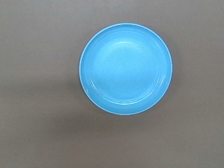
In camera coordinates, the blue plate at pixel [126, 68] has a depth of five hundred seventy-four millimetres.
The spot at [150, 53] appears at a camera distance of five hundred sixty-nine millimetres.
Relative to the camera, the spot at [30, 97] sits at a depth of five hundred eighty millimetres.
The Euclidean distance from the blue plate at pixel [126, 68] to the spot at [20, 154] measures three hundred thirteen millimetres.
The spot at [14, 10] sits five hundred thirty-eight millimetres from the camera.
